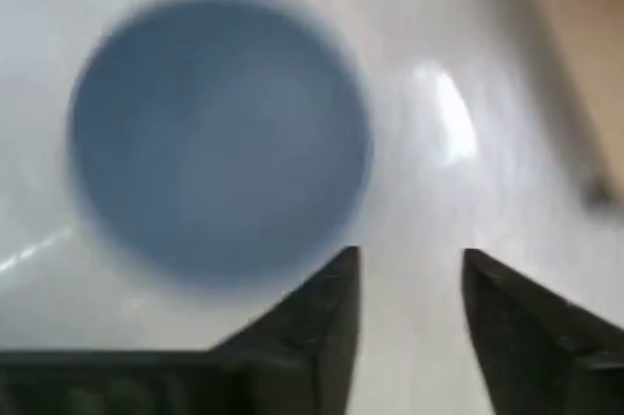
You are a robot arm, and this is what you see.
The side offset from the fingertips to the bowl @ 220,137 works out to 4.3 inches to the left.
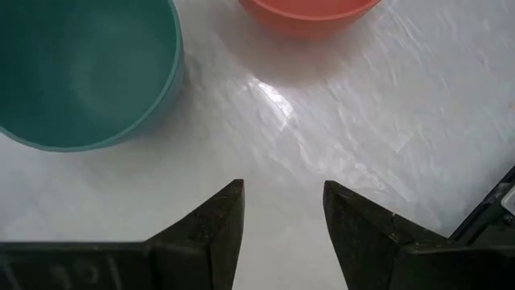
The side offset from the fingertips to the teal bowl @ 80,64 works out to 7.3 inches to the left.
